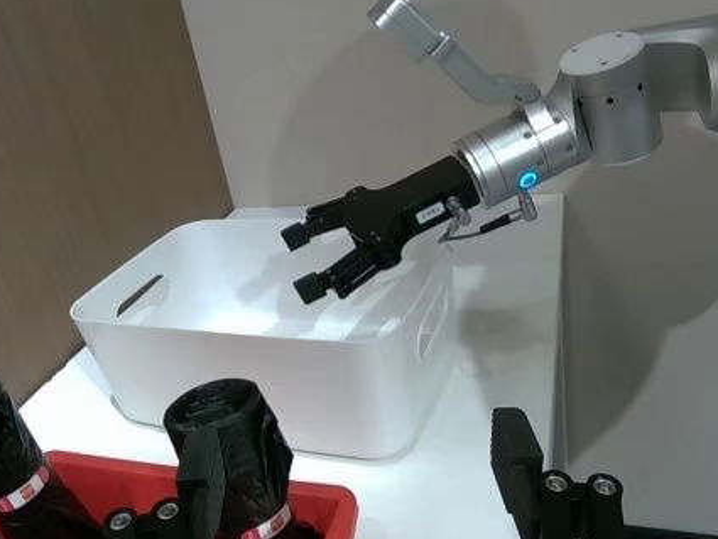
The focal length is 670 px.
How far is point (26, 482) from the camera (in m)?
0.39
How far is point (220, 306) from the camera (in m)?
0.72
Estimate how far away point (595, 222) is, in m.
0.90
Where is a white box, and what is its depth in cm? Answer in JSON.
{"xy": [350, 370], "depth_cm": 45.8}
